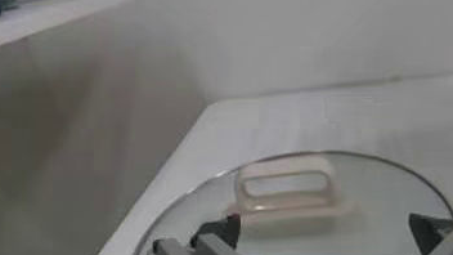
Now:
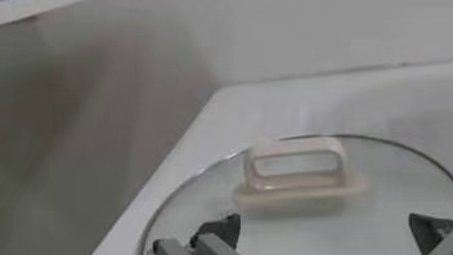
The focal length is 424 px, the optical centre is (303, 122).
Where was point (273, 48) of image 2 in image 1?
[265, 63]
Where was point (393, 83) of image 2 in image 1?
[383, 98]
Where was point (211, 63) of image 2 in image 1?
[203, 78]
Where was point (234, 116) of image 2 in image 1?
[226, 132]
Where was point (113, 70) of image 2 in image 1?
[105, 85]
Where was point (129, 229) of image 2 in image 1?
[119, 250]
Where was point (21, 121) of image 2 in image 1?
[11, 137]
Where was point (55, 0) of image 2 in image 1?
[46, 21]
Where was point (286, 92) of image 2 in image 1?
[278, 107]
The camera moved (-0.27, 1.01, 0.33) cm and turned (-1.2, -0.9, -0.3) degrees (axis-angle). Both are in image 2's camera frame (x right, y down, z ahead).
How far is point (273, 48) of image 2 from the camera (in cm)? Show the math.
Same point in image 1: (265, 63)
Lens distortion: small
Without the rotation = (265, 63) rotated by (1.2, 0.9, 0.3) degrees = (272, 54)
Disparity in y = 54 - 48 = 6 px, too small to triangulate
Depth by eye ~ 71.1 cm
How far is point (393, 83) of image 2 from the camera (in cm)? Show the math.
Same point in image 1: (383, 98)
Lens distortion: small
Without the rotation = (383, 98) rotated by (1.2, 0.9, 0.3) degrees = (390, 89)
Disparity in y = 89 - 83 = 6 px, too small to triangulate
Depth by eye ~ 64.1 cm
